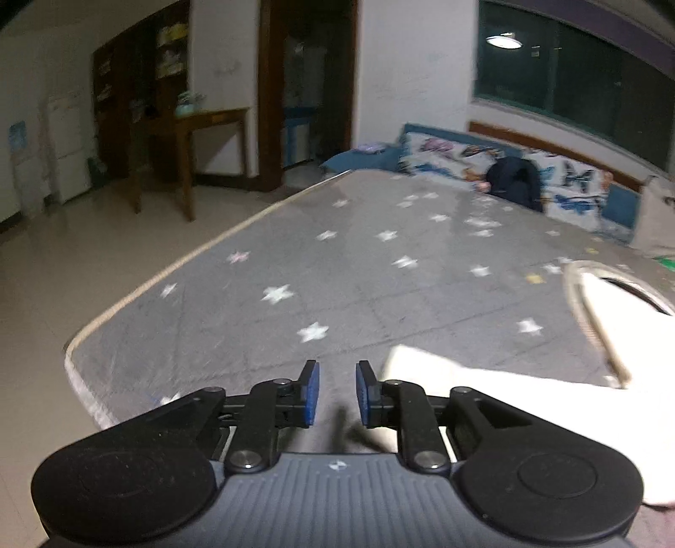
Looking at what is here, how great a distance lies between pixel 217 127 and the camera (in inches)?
95.19

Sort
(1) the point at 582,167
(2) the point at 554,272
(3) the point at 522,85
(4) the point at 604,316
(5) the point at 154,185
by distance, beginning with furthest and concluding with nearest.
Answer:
(5) the point at 154,185
(3) the point at 522,85
(1) the point at 582,167
(2) the point at 554,272
(4) the point at 604,316

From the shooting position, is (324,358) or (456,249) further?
(456,249)

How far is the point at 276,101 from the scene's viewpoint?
2.31 m

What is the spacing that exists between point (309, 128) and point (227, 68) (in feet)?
4.18

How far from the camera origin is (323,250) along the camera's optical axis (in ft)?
1.17

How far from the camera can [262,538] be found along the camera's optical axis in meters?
0.04

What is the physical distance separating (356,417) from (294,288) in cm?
14.5

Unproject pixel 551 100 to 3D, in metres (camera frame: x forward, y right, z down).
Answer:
(1.794, 1.792, -1.599)

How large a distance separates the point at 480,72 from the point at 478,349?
2.77 m

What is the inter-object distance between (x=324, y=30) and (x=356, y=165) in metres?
3.04

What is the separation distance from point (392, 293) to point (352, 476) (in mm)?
245

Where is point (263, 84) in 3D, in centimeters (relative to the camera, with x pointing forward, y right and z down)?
(209.1, -59.6, -167.3)

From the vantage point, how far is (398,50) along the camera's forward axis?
1608mm

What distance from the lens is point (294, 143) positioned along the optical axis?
3.06 meters

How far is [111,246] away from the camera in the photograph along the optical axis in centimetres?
181.0

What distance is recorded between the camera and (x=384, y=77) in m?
1.75

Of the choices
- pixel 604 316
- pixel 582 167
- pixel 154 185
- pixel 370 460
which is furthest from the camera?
pixel 154 185

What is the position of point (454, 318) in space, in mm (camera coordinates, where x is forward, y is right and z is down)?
(265, 104, 24)

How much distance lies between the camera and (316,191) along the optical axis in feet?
1.76

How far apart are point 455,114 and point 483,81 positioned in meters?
0.80

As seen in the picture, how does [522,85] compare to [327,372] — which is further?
[522,85]

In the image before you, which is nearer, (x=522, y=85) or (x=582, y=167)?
(x=582, y=167)
